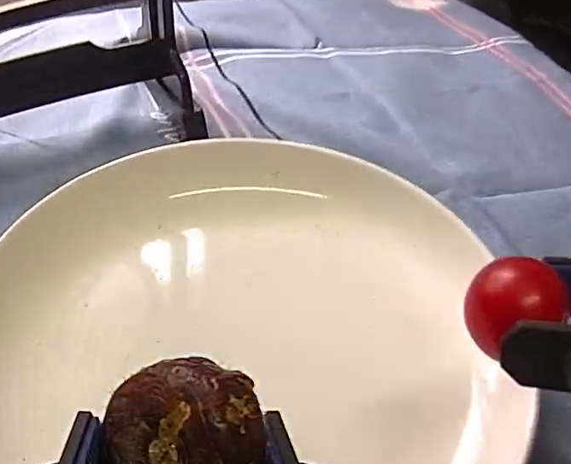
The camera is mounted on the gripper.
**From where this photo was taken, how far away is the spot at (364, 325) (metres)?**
0.248 metres

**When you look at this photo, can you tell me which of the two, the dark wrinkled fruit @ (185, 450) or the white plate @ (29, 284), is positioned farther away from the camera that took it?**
the white plate

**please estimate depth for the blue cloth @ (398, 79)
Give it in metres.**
0.472 metres

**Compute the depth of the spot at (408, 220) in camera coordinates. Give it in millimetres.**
283 millimetres

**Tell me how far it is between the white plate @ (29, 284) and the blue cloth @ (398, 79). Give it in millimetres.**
374 millimetres

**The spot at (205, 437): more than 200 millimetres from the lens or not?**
no

